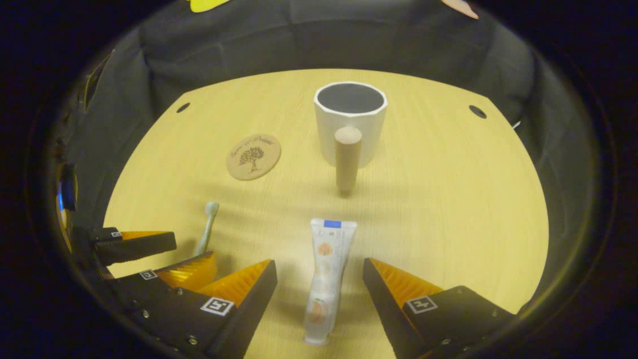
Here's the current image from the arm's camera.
| farther item, the round brown coaster at column 254, row 155 vs the white cup at column 349, row 119 | The round brown coaster |
| farther from camera (the toothpaste at column 326, row 276 vs the spot at pixel column 236, row 96) | The spot at pixel column 236, row 96 |
| the spot at pixel column 189, row 128-the spot at pixel column 456, row 261 closer to camera | The spot at pixel column 456, row 261 |
| the spot at pixel column 319, row 182 camera distance | 23 centimetres |
| depth reading for the spot at pixel column 418, row 234 | 18 centimetres |
